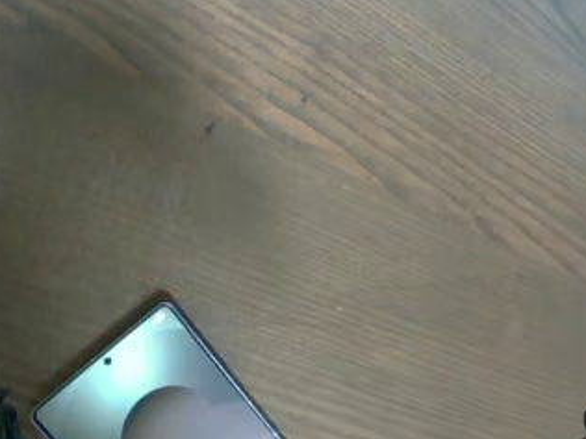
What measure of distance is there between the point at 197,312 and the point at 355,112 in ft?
0.542

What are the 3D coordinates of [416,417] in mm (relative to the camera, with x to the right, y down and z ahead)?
(75, 121, 362)

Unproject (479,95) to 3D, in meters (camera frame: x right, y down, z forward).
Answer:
(0.140, -0.093, 0.448)

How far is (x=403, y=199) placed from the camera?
391 mm

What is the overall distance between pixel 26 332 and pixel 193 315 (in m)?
0.078

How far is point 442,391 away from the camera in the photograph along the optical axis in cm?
37.5

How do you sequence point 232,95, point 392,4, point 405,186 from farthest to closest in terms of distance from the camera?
point 392,4, point 405,186, point 232,95

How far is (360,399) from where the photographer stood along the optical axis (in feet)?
1.135

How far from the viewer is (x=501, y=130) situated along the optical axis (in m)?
0.451

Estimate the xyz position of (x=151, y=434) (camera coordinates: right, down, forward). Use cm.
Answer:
(-6.7, 10.3, 28.9)

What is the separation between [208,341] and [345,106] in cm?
17.2

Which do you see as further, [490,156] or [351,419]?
[490,156]

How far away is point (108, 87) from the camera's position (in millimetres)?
314

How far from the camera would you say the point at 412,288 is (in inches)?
14.95

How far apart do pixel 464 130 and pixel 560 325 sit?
16.3cm

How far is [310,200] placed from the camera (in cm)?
35.7

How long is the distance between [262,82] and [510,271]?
22.1 centimetres

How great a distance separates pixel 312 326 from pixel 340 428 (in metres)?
0.059

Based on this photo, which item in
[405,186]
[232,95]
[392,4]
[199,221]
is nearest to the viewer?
[199,221]

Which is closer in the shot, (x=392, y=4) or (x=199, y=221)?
(x=199, y=221)

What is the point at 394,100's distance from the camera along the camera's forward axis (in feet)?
1.329

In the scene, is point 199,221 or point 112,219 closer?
point 112,219

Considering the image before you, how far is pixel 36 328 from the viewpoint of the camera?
0.901 feet
